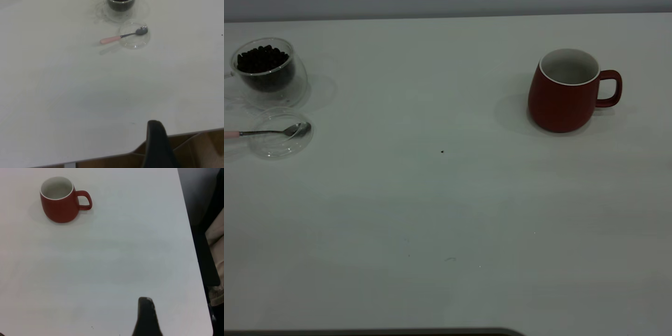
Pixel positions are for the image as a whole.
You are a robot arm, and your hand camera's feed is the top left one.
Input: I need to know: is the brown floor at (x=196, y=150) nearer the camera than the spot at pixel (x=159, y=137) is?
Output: No
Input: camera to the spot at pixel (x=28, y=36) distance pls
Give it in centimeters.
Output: Approximately 57.8 centimeters
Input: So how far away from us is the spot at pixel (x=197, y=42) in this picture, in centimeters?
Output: Approximately 55.7 centimeters
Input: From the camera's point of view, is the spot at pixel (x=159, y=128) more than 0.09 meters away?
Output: Yes
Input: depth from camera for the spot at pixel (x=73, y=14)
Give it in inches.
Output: Approximately 24.0 inches
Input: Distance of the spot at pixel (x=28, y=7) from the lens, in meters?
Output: Approximately 0.624 meters
